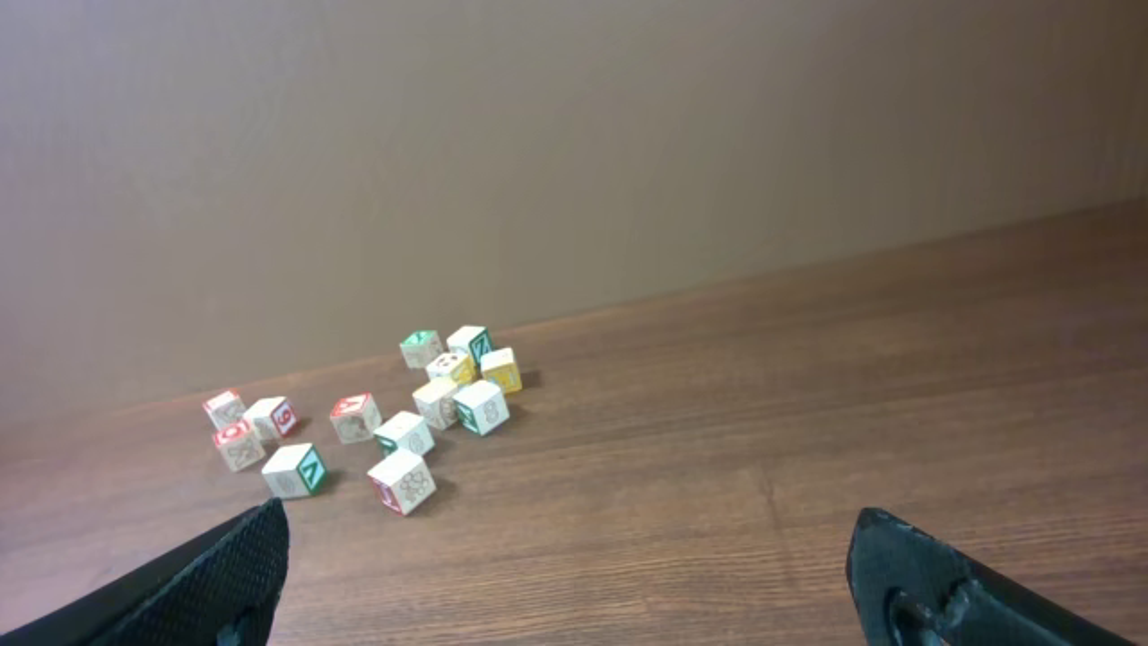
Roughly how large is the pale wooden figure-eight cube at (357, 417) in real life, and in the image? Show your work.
Real span: about 3.9 cm
Edges: (335, 429), (377, 408)
Apparent span = sqrt((377 - 335)^2 + (429 - 408)^2) = 47 px
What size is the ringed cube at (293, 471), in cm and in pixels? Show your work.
Real span: about 4.0 cm
Edges: (290, 445), (297, 497)
Apparent span = sqrt((297 - 290)^2 + (497 - 445)^2) = 52 px
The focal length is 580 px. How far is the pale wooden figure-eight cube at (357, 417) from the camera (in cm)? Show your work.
Distance = focal length * real span / apparent span = 580 * 3.9 / 47 = 48.1 cm
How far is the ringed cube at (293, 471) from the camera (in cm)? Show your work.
Distance = focal length * real span / apparent span = 580 * 4.0 / 52 = 44.6 cm
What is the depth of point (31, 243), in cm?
62.5
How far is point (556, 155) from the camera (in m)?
0.569
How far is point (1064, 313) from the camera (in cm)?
42.5
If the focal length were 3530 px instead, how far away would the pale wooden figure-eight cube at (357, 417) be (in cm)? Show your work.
Distance = focal length * real span / apparent span = 3530 * 3.9 / 47 = 292.9 cm
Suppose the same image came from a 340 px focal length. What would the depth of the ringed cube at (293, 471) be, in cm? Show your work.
Distance = focal length * real span / apparent span = 340 * 4.0 / 52 = 26.2 cm
